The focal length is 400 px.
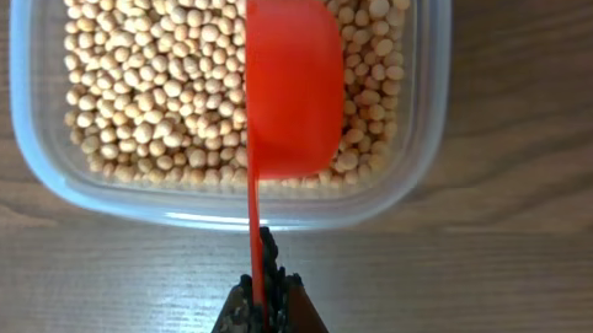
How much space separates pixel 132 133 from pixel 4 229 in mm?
134

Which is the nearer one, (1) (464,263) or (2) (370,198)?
(2) (370,198)

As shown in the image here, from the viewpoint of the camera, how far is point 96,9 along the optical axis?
15.9 cm

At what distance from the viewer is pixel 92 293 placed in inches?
8.80

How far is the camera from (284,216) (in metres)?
0.14

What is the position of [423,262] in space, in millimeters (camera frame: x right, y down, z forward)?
(66, 50, 215)

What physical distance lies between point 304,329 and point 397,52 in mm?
115

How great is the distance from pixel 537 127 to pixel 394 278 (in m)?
0.10

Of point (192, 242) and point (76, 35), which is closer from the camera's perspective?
point (76, 35)

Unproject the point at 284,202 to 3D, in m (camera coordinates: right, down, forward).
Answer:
(-0.005, 0.013, 0.150)

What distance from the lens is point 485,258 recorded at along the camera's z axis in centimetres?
21.3

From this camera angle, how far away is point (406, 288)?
216 millimetres

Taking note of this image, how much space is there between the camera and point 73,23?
15.7cm

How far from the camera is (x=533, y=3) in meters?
0.21

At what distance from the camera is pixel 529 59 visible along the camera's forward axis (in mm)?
208

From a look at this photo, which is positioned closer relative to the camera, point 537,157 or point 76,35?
point 76,35

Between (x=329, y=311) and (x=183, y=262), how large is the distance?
0.09 m

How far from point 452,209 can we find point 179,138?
0.14 metres

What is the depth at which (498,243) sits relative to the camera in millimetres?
213

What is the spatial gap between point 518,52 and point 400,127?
0.333ft

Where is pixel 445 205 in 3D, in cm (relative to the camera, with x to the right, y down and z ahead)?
(7.6, 2.0, 21.3)
